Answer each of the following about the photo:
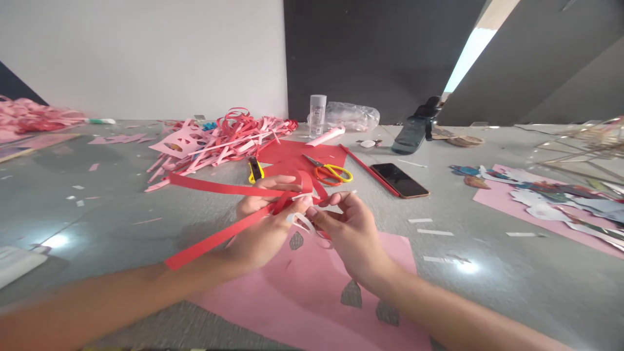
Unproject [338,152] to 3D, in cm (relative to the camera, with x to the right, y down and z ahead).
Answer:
(9.9, -10.9, 54.7)

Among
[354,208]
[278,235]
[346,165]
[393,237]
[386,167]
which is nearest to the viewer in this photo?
[278,235]

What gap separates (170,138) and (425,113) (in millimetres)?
809

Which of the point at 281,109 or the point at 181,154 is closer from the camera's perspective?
the point at 181,154

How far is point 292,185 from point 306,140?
50.8 centimetres

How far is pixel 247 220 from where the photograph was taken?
0.175 m

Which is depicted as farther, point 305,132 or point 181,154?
point 305,132

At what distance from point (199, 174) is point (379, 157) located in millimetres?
570

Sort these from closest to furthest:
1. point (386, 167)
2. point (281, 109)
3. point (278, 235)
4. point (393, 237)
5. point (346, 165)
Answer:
point (278, 235) → point (393, 237) → point (346, 165) → point (386, 167) → point (281, 109)

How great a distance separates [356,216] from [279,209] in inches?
4.03

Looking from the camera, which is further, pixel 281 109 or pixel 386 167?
pixel 281 109

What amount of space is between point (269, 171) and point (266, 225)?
0.305m

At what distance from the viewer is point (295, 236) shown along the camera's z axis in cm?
27.7

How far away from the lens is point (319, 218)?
0.204 metres

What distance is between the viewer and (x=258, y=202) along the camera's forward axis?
197mm

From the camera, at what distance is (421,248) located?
0.265 metres

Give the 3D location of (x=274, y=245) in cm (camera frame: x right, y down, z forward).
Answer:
(-4.2, 10.8, 18.0)

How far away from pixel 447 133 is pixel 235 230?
99.8 cm

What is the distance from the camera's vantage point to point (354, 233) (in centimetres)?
17.5

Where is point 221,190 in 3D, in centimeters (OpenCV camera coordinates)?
(-10.5, 2.2, 18.1)

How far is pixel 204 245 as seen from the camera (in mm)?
145

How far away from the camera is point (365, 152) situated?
563 mm

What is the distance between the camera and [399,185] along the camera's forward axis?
0.618 metres
